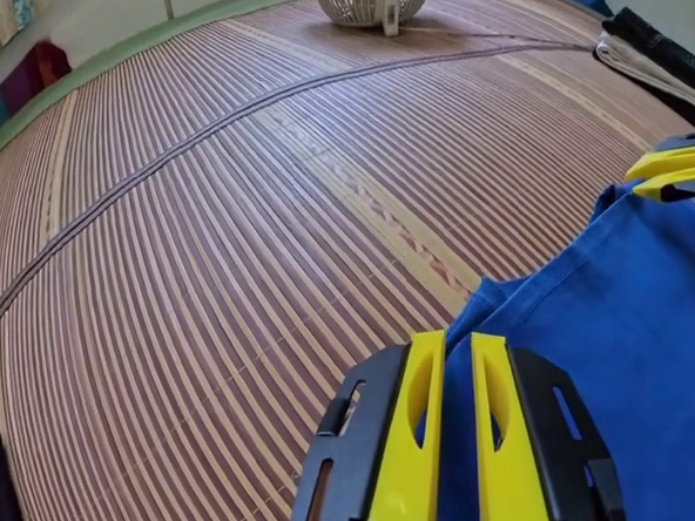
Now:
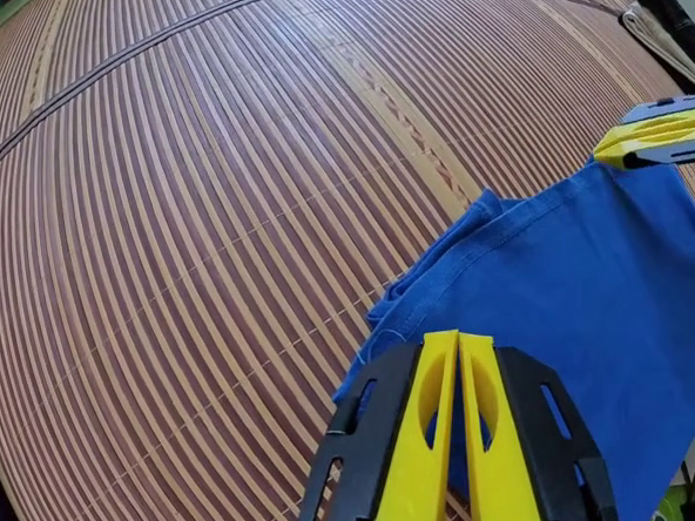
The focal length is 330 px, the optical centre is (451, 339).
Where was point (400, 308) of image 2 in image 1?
hidden
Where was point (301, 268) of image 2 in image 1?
[306, 391]
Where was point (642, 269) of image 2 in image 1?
[670, 317]
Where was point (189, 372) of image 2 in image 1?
[212, 498]
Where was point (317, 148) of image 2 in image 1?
[309, 266]
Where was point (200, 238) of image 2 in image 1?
[209, 370]
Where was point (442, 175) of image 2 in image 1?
[437, 271]
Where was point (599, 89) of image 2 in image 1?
[588, 135]
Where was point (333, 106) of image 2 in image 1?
[321, 219]
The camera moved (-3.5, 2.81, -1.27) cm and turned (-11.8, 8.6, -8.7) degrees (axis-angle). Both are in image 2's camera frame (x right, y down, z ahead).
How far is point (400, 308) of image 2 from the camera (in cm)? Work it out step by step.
Match in image 1: hidden, so can't triangulate
Estimated depth ≈ 24.0 cm
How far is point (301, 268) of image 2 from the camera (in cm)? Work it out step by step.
Match in image 1: (306, 391)
Lens distortion: too large to triangulate
Estimated depth ≈ 24.1 cm
